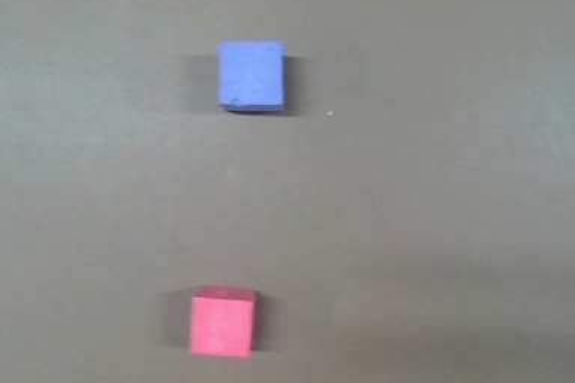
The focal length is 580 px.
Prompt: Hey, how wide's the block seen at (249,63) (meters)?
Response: Around 0.061 meters across.

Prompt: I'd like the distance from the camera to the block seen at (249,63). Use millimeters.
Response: It's about 552 millimeters away.

